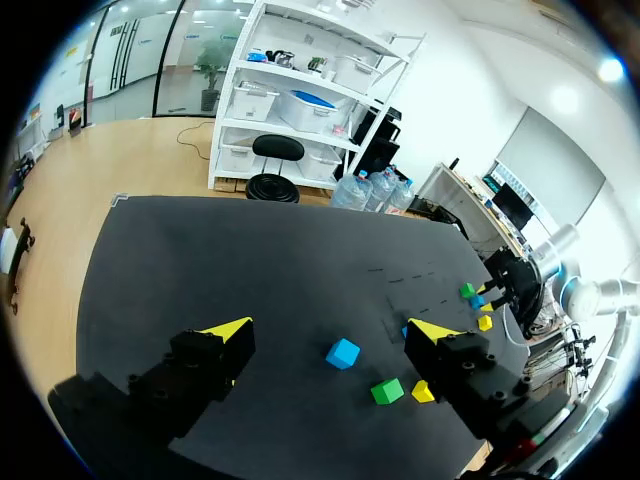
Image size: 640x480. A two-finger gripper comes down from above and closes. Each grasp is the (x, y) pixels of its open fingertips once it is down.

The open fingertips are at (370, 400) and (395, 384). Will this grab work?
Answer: Yes

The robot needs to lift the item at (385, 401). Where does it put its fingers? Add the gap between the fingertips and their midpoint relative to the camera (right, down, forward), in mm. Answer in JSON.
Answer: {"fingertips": [[376, 376], [392, 406]], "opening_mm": 58, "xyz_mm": [80, 216, 246]}

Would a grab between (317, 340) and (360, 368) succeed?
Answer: Yes

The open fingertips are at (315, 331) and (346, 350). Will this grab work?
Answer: No

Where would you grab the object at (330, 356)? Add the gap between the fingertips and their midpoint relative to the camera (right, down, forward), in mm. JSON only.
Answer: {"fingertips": [[323, 345], [354, 365]], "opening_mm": 54, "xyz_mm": [13, 155, 264]}

